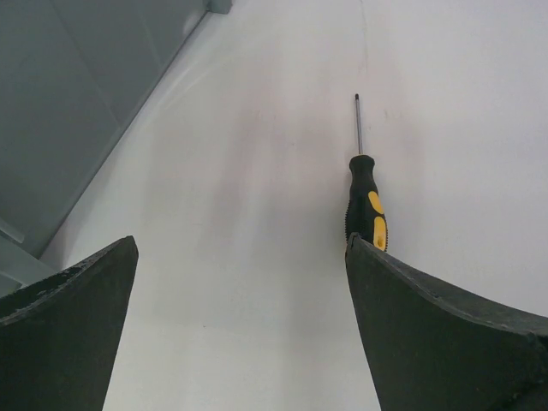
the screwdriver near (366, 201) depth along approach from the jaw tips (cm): 7.2
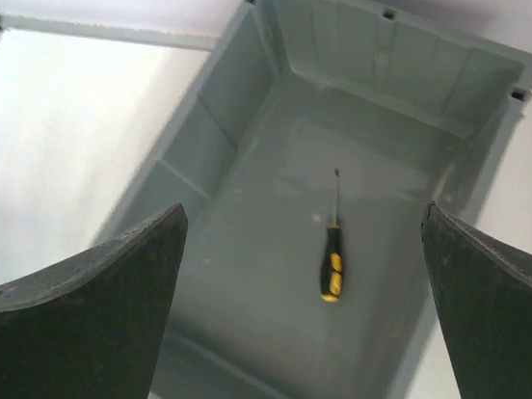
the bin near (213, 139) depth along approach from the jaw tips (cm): 23.3
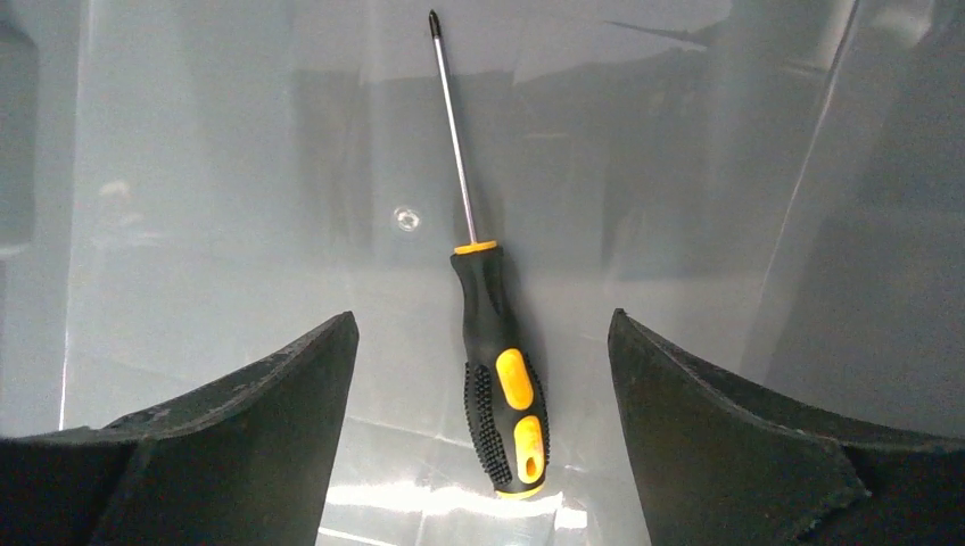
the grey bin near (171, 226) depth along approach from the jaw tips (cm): 4.2
